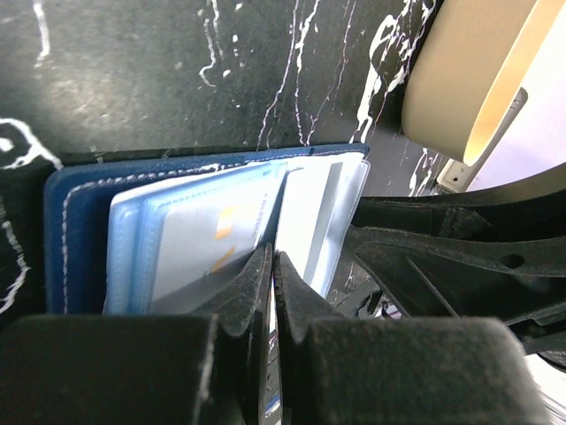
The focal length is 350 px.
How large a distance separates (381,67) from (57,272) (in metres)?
0.157

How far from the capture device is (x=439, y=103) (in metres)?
0.180

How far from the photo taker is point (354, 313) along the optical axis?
39.1 centimetres

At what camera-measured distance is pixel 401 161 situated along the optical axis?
0.256m

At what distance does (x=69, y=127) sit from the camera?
72mm

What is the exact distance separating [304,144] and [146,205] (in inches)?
3.13

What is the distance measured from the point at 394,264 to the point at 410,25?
4.70 inches

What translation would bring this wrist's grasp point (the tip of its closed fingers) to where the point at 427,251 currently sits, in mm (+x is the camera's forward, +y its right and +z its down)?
(16, 74, -1)

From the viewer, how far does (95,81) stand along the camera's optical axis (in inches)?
2.83

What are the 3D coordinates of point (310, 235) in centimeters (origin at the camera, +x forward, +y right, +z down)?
(18.1, 1.8, 1.1)

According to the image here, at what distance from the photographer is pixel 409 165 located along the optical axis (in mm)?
278

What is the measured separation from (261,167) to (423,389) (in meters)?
0.100

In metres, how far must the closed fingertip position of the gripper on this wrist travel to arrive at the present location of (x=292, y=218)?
0.020

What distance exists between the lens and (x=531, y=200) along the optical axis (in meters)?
0.167

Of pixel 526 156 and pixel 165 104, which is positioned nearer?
pixel 165 104

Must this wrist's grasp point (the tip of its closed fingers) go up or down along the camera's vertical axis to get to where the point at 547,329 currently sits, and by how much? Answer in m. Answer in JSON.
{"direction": "down", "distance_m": 0.034}

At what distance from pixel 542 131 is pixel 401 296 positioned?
57.2cm

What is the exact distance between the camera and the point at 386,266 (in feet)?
0.605

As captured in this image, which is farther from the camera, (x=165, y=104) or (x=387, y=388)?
(x=165, y=104)

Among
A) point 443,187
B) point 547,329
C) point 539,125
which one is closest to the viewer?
point 547,329

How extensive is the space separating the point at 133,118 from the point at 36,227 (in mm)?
33

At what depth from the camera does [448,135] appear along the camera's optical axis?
7.29 inches

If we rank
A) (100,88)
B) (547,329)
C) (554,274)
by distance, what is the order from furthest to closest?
(547,329)
(554,274)
(100,88)

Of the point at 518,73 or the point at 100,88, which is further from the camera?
the point at 518,73

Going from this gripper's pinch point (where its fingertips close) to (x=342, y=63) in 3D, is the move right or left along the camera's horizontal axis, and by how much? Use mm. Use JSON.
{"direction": "right", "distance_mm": 28}

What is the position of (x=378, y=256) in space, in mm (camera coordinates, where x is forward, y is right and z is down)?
(183, 53, 22)

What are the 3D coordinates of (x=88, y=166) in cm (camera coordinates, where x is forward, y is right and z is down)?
(7.8, -4.3, -1.1)
